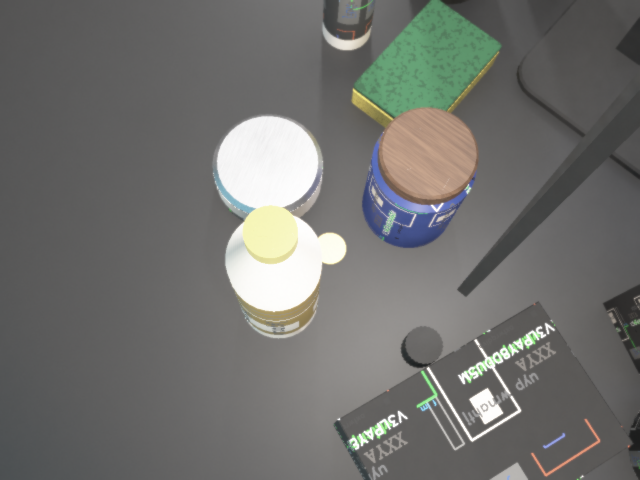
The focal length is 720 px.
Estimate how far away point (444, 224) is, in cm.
52.8
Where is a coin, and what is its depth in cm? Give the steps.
Pixel: (332, 248)
Edge pixels: (330, 233), (335, 262)
Span in the image = sqrt((335 - 330)^2 + (262 - 233)^2) = 29 px
Actual span ≈ 2.3 cm
Depth = focal length * actual span / span in the image = 720 * 2.3 / 29 = 57.1 cm
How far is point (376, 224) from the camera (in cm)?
54.5
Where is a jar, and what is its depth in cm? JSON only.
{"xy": [419, 176], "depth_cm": 46.8}
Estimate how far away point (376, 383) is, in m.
0.537
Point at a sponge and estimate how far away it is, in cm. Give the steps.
Pixel: (426, 65)
Edge pixels: (379, 122), (471, 23)
Span in the image = sqrt((471 - 379)^2 + (122 - 23)^2) = 135 px
Actual span ≈ 11.3 cm
Depth = focal length * actual span / span in the image = 720 * 11.3 / 135 = 60.3 cm
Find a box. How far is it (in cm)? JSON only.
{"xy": [489, 413], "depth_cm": 46.6}
